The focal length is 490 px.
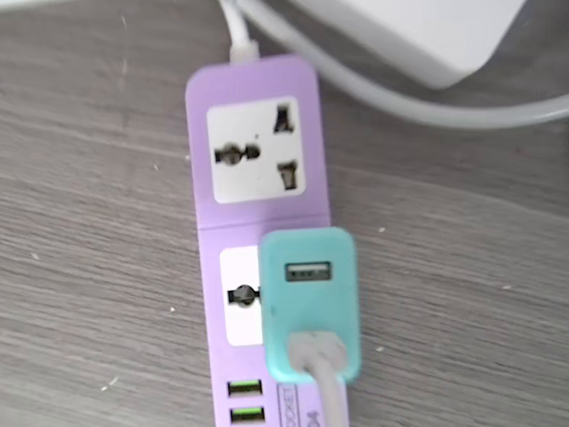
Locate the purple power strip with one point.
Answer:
[253, 291]

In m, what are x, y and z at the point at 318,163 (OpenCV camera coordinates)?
(0.010, -0.016, 0.178)

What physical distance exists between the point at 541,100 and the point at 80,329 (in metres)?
0.216

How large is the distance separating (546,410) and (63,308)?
0.210 meters

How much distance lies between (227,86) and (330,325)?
0.089 metres

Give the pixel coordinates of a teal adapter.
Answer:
(311, 300)

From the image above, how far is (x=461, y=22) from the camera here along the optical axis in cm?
20.2

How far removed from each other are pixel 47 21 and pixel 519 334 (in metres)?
0.242

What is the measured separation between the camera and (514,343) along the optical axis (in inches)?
8.73

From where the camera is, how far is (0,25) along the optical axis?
0.210m

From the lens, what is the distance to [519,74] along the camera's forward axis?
0.229 m

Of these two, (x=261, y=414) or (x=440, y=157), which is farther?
(x=440, y=157)

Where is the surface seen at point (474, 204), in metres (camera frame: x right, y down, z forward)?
(0.075, -0.002, 0.224)

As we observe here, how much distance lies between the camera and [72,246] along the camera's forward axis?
0.207 meters

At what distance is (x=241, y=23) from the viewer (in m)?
0.205

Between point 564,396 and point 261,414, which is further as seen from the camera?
point 564,396

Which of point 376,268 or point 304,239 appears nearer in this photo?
point 304,239

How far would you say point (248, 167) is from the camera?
17.7 centimetres

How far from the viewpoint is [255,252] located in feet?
0.574
